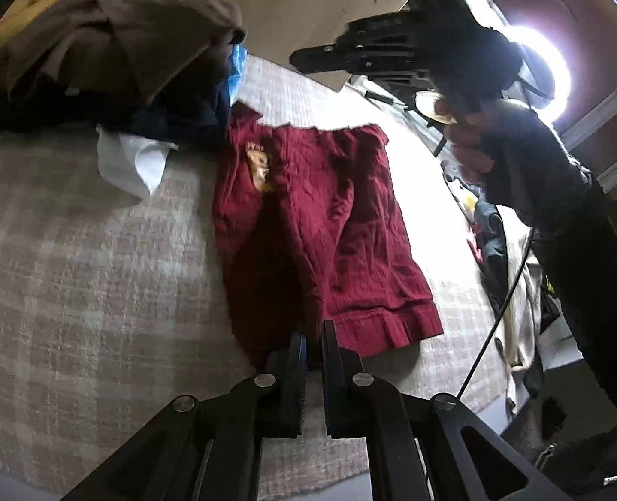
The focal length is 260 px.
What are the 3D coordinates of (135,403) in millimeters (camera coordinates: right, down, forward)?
(-99, 86, 107)

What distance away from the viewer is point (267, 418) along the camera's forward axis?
0.207 ft

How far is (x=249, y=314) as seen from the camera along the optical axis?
16.8cm

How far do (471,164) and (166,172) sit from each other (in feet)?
0.80

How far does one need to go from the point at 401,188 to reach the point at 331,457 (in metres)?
0.37

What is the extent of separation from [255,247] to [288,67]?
1.280ft

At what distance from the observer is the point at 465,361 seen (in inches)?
10.54

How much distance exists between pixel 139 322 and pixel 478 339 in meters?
0.40

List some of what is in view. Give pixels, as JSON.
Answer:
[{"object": "dark red knit garment", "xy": [319, 234]}, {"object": "checked bedcover", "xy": [83, 268]}, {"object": "white cloth", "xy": [130, 161]}]

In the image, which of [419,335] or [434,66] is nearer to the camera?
[434,66]

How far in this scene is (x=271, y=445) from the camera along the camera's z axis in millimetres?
132

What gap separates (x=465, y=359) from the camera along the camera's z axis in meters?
0.27

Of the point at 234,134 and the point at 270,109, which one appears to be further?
the point at 270,109

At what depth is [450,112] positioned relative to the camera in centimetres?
15.3

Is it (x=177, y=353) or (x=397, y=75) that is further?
(x=397, y=75)

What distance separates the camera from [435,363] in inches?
9.40

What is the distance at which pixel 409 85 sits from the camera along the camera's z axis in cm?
16.6

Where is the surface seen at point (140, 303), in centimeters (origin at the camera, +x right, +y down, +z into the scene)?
(-10.5, 3.2, 13.9)
